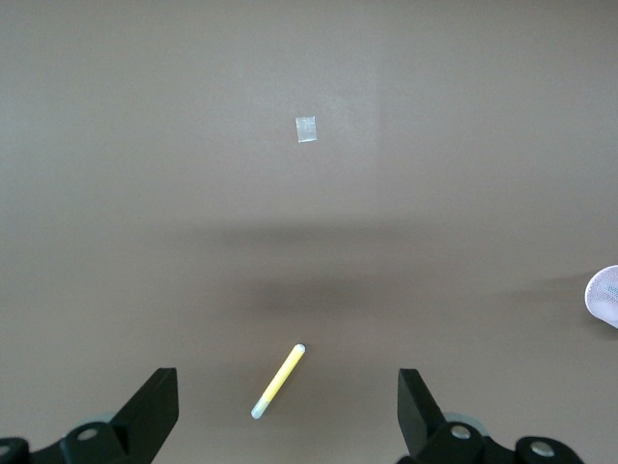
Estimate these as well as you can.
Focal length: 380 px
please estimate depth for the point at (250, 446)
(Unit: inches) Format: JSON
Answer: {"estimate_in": 22.5}
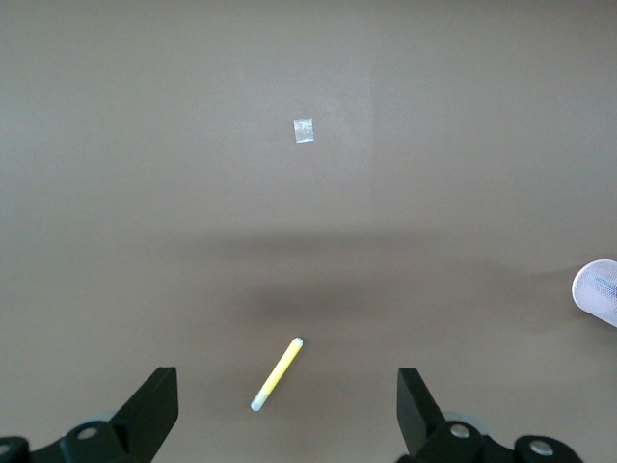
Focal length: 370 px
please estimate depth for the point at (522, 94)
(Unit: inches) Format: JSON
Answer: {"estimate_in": 19.2}
